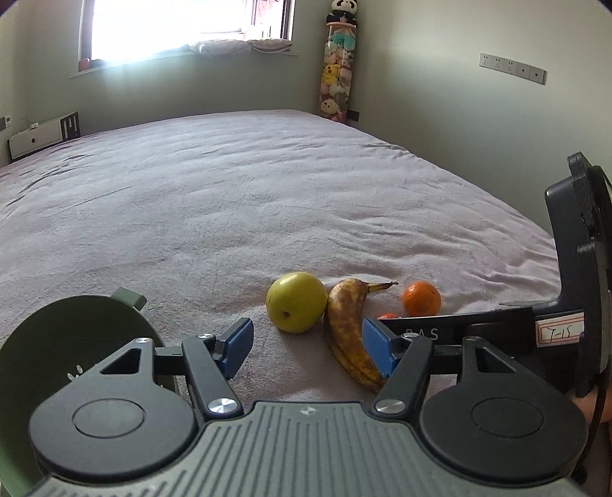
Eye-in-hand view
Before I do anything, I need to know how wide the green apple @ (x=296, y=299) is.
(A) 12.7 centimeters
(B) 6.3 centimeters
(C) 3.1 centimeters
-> B
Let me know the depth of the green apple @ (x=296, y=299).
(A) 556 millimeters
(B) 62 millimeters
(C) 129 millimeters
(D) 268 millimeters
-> D
